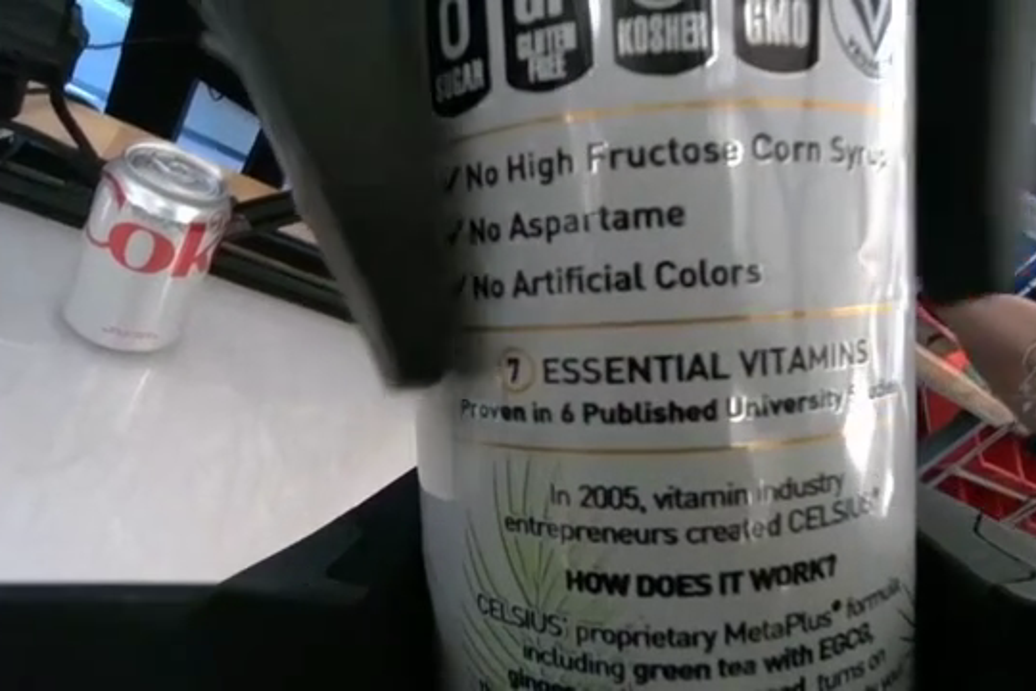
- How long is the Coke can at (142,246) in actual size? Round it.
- approx. 0.13 m
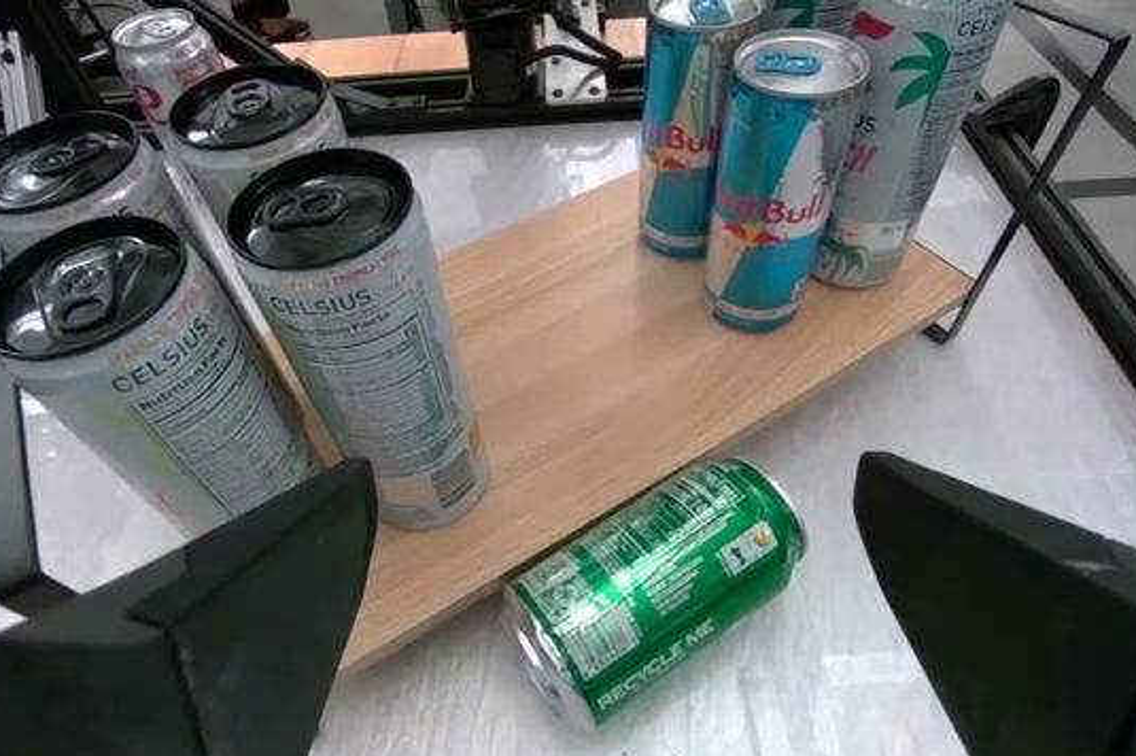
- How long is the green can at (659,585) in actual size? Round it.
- approx. 0.12 m
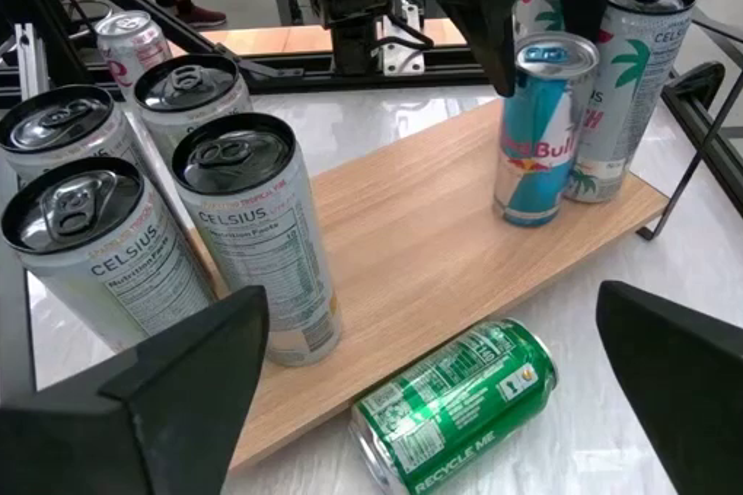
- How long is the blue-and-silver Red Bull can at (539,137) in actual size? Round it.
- approx. 0.14 m
